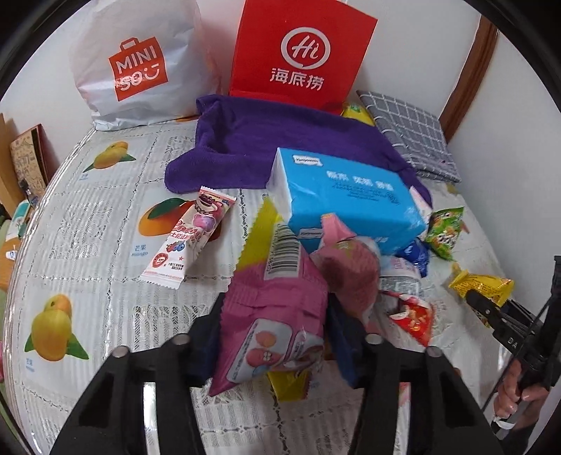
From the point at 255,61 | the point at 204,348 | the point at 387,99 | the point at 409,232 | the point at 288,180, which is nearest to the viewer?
the point at 204,348

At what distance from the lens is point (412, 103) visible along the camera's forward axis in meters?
0.455

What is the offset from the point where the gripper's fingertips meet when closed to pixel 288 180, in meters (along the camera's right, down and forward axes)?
(0.010, -0.084, 0.035)

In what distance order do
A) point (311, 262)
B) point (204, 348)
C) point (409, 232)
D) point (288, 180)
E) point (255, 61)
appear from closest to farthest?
point (204, 348) → point (311, 262) → point (288, 180) → point (409, 232) → point (255, 61)

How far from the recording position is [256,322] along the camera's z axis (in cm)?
8.3

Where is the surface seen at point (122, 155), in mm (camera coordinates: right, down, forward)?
(-215, -122, 225)

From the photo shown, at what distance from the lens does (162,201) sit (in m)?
0.196

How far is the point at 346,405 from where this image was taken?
0.124 m

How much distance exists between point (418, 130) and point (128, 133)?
2.174 feet

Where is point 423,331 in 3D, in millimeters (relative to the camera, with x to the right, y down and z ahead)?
(132, 79, 149)

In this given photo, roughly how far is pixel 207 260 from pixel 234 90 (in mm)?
312

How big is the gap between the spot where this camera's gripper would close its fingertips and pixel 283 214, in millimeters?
71

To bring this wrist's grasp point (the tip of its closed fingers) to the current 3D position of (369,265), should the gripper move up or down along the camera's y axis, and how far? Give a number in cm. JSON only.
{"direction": "up", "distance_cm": 2.1}

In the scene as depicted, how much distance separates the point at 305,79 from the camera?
0.298 meters

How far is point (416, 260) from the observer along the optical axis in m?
0.210

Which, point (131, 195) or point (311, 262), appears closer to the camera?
point (311, 262)

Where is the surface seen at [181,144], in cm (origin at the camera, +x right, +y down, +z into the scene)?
(-13.3, -13.8, 25.6)

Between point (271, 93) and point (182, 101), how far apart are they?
0.517 ft

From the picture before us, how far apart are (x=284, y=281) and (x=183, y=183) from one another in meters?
0.165

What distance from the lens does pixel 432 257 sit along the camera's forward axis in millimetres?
243

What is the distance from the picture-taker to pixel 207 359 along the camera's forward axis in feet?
0.229

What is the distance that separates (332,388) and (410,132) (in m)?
0.565

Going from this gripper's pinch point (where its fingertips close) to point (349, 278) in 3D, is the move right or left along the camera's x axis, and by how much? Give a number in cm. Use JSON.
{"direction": "right", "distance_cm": 4.2}

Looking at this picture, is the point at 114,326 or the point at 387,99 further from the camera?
the point at 387,99

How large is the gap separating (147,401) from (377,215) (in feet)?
0.760

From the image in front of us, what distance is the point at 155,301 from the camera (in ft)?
0.467

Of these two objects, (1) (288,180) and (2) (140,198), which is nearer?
(1) (288,180)
